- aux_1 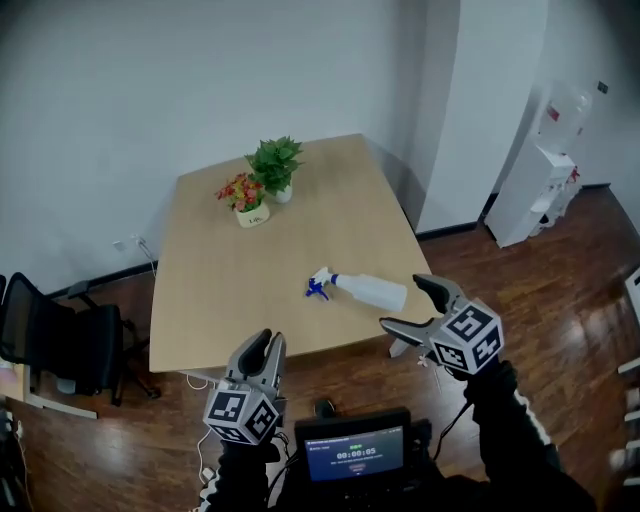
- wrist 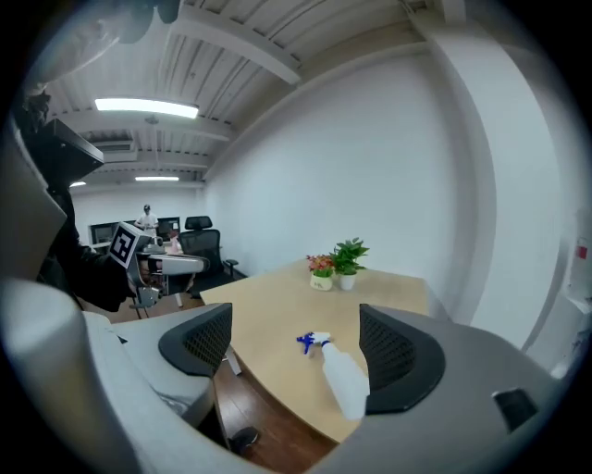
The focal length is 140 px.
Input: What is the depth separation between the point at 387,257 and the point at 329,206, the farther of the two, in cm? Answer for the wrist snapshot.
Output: 32.3cm
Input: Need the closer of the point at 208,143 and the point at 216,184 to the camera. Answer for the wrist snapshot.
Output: The point at 208,143
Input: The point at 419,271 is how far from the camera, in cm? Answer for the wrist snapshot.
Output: 83.9cm
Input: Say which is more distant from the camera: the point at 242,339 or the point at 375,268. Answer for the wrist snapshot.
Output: The point at 375,268
